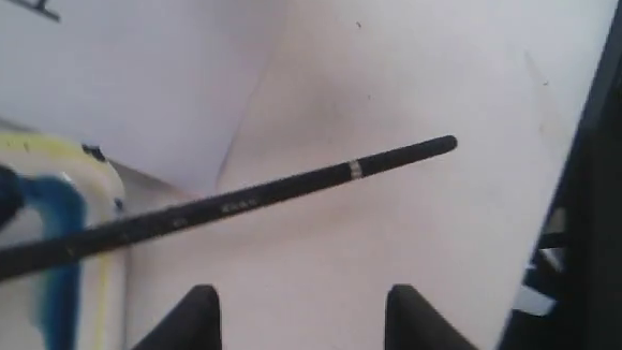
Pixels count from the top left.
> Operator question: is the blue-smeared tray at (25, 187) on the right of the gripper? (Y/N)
N
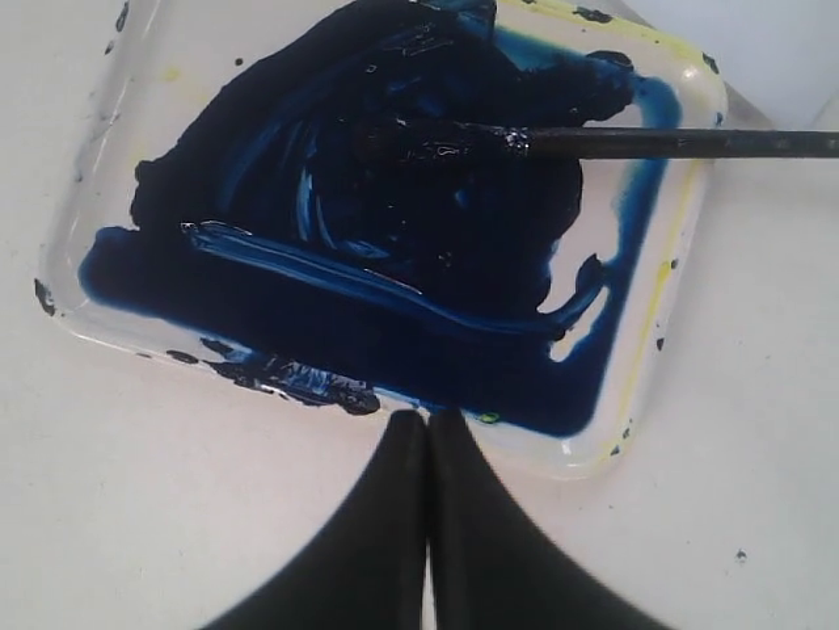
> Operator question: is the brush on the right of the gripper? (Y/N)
N
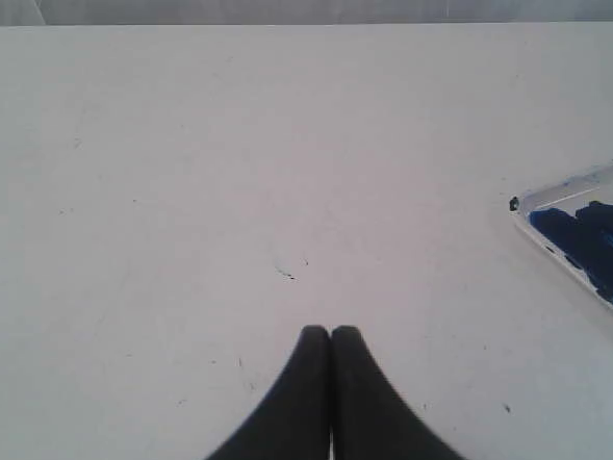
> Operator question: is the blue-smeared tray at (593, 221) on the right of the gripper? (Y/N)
Y
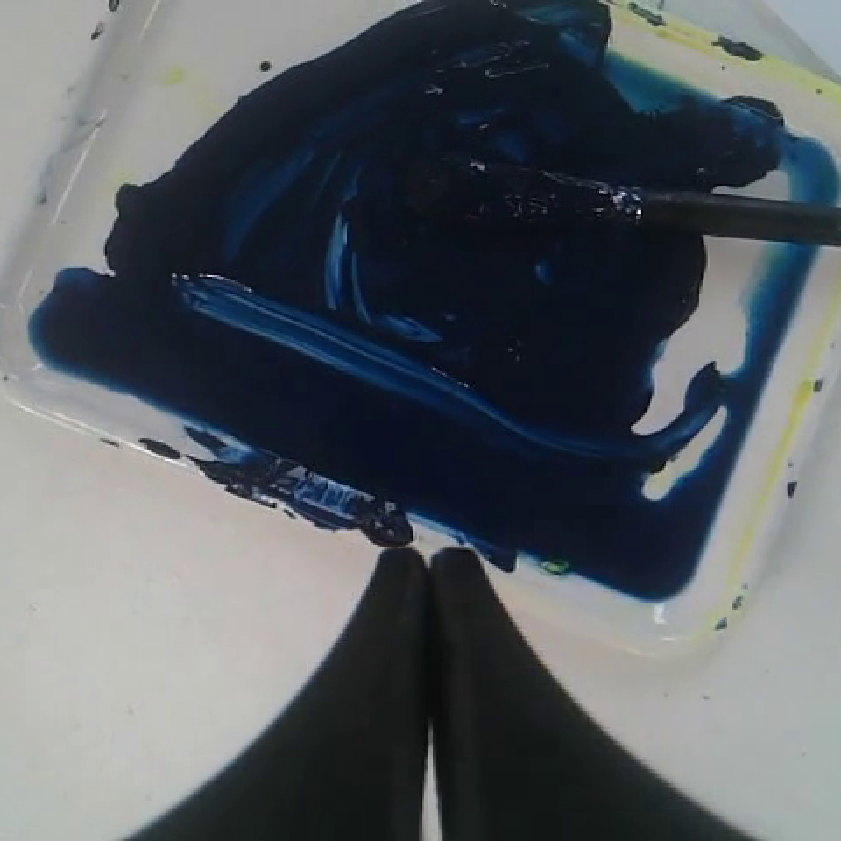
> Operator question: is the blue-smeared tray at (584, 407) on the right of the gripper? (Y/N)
Y
